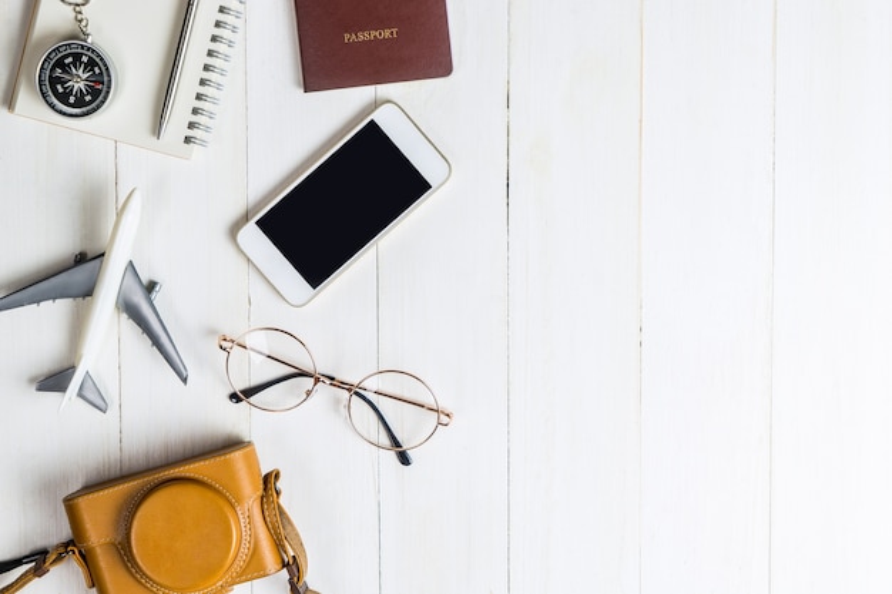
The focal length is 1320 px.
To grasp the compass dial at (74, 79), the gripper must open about 1.7 in.
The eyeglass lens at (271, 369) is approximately 2.1 in in width.
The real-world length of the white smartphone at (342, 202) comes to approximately 4.8 in.
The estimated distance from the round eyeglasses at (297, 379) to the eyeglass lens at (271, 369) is 0.6 in.
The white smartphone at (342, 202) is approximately 2.2 in in width.
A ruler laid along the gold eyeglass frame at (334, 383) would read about 5.5 in.
